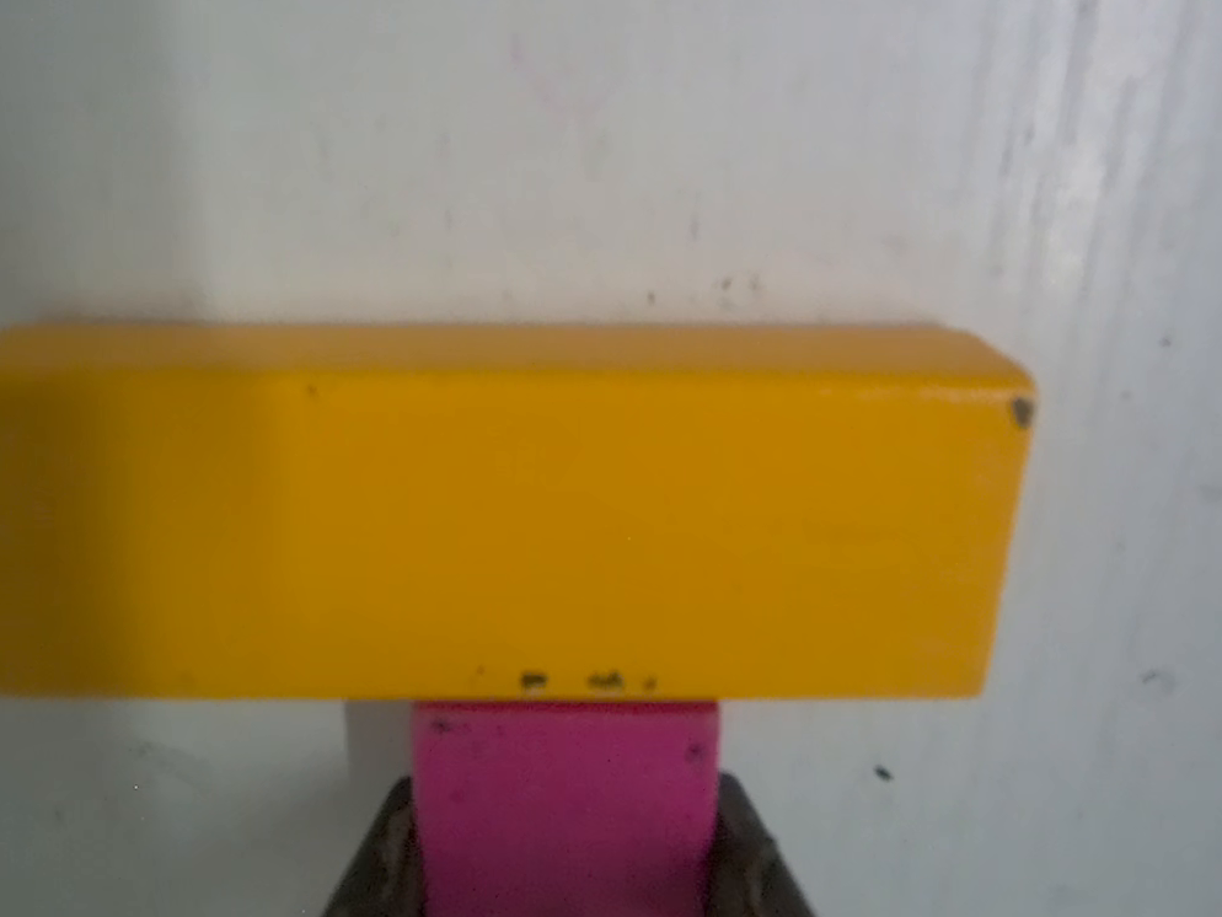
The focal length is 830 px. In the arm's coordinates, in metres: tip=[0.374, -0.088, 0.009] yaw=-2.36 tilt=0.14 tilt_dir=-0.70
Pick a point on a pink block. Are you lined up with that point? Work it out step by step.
Pink block: at (561, 909)
Going straight down, the gripper lands at: (573, 815)
Offset right in the picture ~ -0.001 m
Offset up in the picture ~ 0.003 m
Picture right, in the arm's axes = (cos(yaw), sin(yaw)) = (cos(-2.36), sin(-2.36)) = (-0.710, -0.704)
Picture up, in the arm's axes = (-sin(yaw), cos(yaw)) = (0.704, -0.710)
Move = offset right * picture right + offset up * picture up = -0.001 * (-0.710, -0.704) + 0.003 * (0.704, -0.710) = (0.003, -0.001) m
Target = tip + move = (0.374, -0.088) + (0.003, -0.001) = (0.377, -0.089) m
Length of the move = sqrt(0.003**2 + (-0.001)**2) = 0.003 m
Lined up (within 0.02 m)? 0.003 < 0.02, so yes
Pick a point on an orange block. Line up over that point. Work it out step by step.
Orange block: at (480, 514)
Going straight down, the gripper lands at: (573, 815)
Offset right in the picture ~ -0.007 m
Offset up in the picture ~ 0.044 m
Picture right, in the arm's axes = (cos(yaw), sin(yaw)) = (cos(-2.36), sin(-2.36)) = (-0.710, -0.704)
Picture up, in the arm's axes = (-sin(yaw), cos(yaw)) = (0.704, -0.710)
Move = offset right * picture right + offset up * picture up = -0.007 * (-0.710, -0.704) + 0.044 * (0.704, -0.710) = (0.036, -0.026) m
Target = tip + move = (0.374, -0.088) + (0.036, -0.026) = (0.410, -0.114) m
Length of the move = sqrt(0.036**2 + (-0.026)**2) = 0.044 m
Lined up before the move (within 0.02 m)? 0.044 >= 0.02, so no
